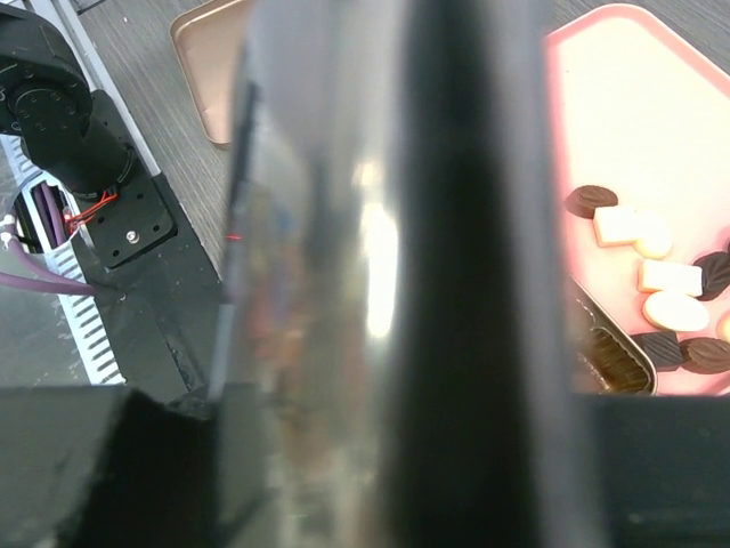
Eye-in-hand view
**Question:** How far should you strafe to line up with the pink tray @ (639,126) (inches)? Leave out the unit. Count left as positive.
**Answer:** -8.9

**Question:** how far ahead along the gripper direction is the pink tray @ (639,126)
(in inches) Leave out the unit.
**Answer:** 9.7

